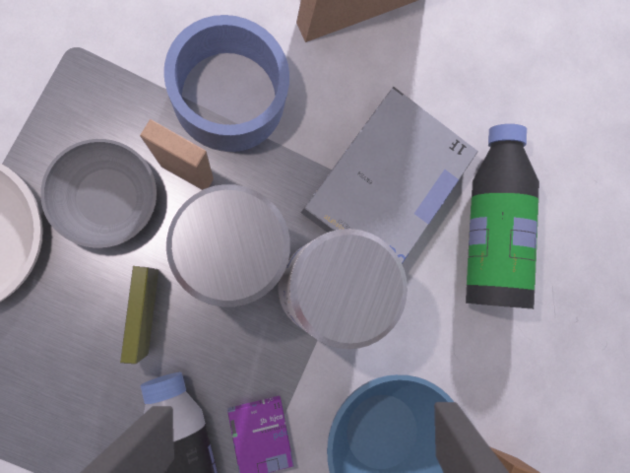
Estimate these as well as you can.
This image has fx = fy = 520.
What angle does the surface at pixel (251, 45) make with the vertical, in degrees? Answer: 0
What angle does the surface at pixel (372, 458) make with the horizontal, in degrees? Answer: 0
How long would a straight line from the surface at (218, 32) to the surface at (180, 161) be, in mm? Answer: 121
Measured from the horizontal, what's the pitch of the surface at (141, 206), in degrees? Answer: 38
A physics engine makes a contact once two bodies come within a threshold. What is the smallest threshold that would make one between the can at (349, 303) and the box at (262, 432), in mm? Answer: 55
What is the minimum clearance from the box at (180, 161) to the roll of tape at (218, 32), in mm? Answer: 20
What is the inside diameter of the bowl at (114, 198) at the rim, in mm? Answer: 77
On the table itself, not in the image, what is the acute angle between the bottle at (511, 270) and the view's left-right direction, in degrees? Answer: 85
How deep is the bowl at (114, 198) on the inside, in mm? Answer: 21
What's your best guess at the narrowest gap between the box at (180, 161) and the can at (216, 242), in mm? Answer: 18
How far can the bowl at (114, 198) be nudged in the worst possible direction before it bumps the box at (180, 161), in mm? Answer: 7
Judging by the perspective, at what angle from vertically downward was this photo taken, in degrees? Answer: 10
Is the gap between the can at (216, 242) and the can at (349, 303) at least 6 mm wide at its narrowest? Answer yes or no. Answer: No
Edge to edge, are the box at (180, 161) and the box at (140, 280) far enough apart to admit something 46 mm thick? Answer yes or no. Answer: Yes
